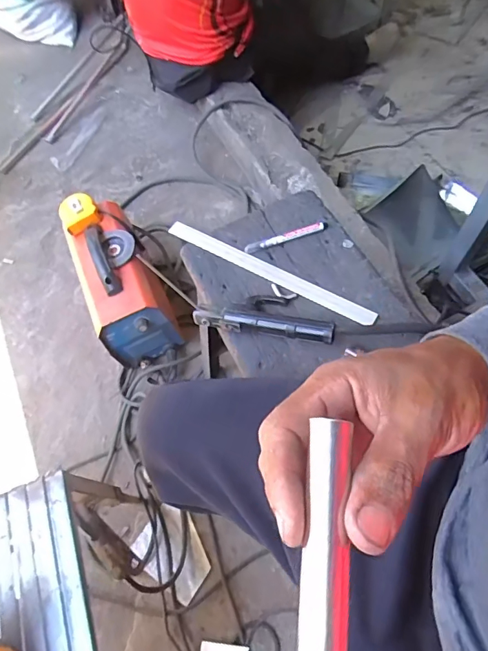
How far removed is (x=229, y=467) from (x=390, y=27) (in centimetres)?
198.3

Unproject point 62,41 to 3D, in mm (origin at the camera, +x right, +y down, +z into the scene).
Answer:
(-637, -1000, 1561)

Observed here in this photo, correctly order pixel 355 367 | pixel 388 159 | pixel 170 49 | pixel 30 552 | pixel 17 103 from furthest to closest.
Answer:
pixel 388 159
pixel 17 103
pixel 170 49
pixel 30 552
pixel 355 367

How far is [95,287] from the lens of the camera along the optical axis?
89.8 centimetres

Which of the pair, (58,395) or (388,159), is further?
(388,159)

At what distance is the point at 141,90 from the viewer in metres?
1.451

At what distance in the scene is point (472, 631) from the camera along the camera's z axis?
341 millimetres

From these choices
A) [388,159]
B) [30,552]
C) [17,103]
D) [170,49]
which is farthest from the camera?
[388,159]

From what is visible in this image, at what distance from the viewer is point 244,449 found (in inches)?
17.81

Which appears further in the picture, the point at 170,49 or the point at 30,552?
the point at 170,49

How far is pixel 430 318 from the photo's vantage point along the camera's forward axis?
3.149ft

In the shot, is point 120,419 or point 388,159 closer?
point 120,419

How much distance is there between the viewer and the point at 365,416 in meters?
0.214

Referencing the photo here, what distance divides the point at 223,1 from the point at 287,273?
811 mm

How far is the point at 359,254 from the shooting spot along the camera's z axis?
0.680 metres

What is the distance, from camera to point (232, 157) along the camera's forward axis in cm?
129.0

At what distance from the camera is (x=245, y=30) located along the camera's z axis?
1.164 meters

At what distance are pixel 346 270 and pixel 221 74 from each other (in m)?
0.872

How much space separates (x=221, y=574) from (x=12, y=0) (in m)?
1.792

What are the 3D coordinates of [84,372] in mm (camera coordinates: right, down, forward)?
(-384, 115, 1072)

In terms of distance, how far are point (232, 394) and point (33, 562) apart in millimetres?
324

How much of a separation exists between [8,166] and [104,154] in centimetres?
29.8

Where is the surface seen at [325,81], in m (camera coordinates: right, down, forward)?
(0.317, -0.949, 1.724)
